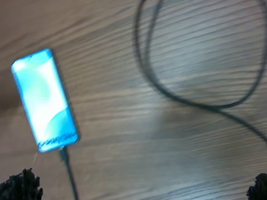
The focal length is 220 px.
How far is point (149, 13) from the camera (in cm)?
32.6
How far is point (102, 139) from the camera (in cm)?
35.2
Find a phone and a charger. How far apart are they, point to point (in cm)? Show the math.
Phone: at (44, 99), depth ≈ 35.2 cm
Charger: at (205, 105), depth ≈ 32.4 cm
Difference across the image ≈ 25.2 cm
Depth difference = 35.2 − 32.4 = 2.8 cm
Distance = √(difference across the image² + depth difference²) = √(25.2² + 2.8²) = 25.4 cm
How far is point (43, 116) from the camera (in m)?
0.36
